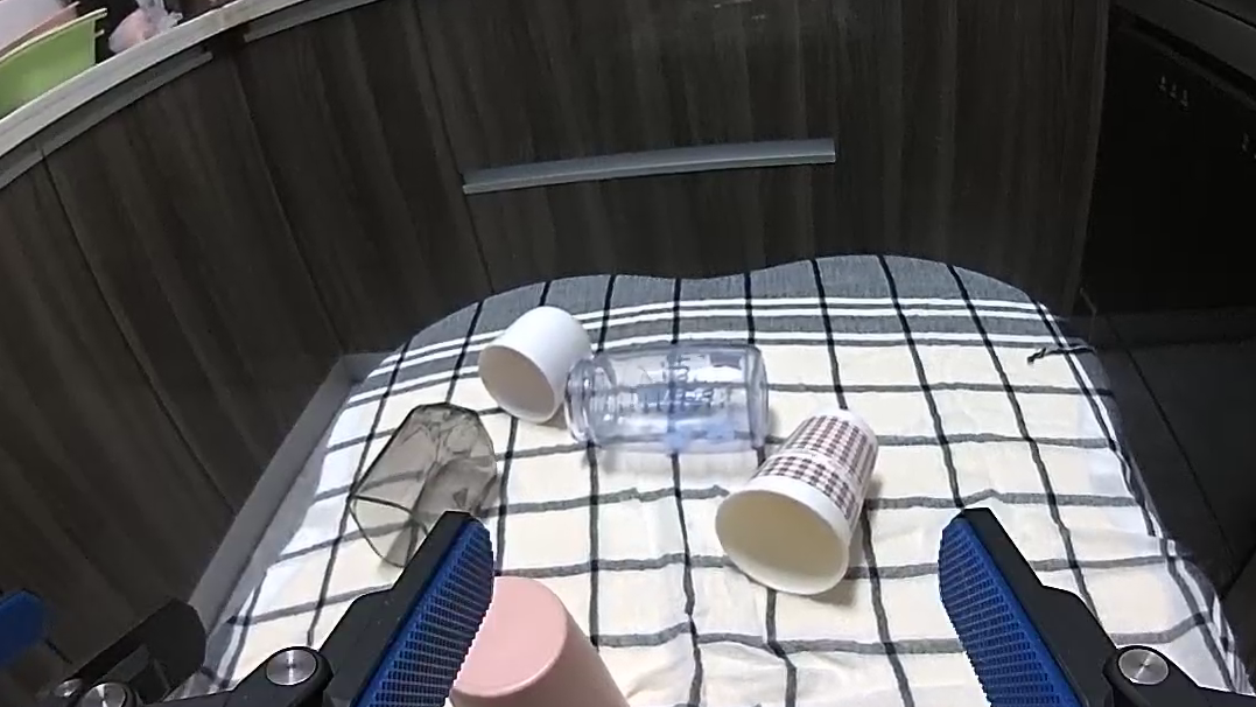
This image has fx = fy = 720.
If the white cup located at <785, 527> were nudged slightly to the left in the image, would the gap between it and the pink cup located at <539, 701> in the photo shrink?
Yes.

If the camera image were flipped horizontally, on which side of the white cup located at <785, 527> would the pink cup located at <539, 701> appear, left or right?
Right.

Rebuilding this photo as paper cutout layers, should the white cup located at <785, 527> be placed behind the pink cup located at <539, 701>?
Yes.

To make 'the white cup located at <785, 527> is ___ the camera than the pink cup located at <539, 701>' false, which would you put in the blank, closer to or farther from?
Closer to.

